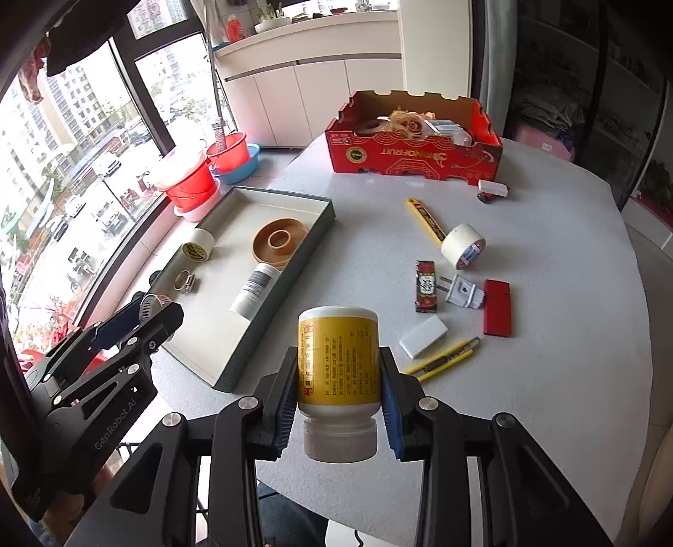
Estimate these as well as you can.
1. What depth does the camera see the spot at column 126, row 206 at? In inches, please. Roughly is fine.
Roughly 43in.
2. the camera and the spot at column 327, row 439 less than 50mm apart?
No.
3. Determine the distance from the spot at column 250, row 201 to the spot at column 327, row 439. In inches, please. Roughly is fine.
That's roughly 17in.
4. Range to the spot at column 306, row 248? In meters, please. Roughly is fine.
Roughly 0.32m from the viewpoint.
